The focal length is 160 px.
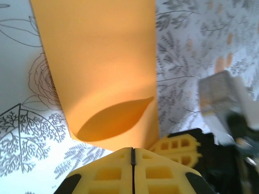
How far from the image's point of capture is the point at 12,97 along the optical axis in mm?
95

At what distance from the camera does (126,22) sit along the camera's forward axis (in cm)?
13.5

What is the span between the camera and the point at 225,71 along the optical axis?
11.7 cm

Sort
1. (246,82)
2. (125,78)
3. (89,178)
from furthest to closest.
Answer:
(246,82) → (125,78) → (89,178)

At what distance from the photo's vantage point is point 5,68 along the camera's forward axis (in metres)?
0.09

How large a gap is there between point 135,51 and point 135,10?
3.4 cm

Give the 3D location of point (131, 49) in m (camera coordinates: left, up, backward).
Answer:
(-0.002, 0.042, -0.143)

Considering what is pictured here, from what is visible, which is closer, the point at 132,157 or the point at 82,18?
the point at 132,157

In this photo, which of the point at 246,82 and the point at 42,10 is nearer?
the point at 42,10

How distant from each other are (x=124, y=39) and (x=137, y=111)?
0.07m

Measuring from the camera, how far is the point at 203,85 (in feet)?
0.40

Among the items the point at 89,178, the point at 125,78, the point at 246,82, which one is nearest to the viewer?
the point at 89,178

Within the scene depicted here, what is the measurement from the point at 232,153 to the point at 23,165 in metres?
0.16

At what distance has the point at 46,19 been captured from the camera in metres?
0.10

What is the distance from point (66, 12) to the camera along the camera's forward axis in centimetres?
10.4

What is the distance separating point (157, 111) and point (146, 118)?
0.02 m

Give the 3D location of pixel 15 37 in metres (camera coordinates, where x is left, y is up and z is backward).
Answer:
(0.065, 0.034, -0.091)

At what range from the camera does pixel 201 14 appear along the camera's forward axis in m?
0.20

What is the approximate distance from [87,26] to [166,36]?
3.58 inches

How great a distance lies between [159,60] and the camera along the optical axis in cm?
17.2

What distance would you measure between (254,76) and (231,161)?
1.310 feet

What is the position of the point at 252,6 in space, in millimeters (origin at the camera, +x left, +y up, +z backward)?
(-246, 179, -316)

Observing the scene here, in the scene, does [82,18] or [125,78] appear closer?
[82,18]
